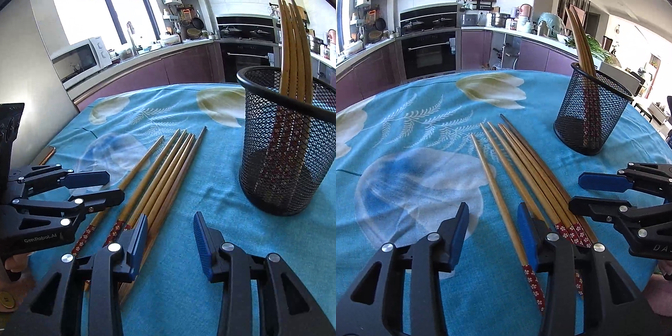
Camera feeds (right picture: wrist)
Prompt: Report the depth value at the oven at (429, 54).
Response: approx. 62.4 in

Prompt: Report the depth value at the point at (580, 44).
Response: approx. 5.7 in

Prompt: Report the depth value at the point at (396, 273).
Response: approx. 2.0 in

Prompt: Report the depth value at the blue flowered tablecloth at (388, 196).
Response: approx. 4.6 in

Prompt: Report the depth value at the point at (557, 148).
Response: approx. 7.5 in

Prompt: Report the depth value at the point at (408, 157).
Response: approx. 5.8 in

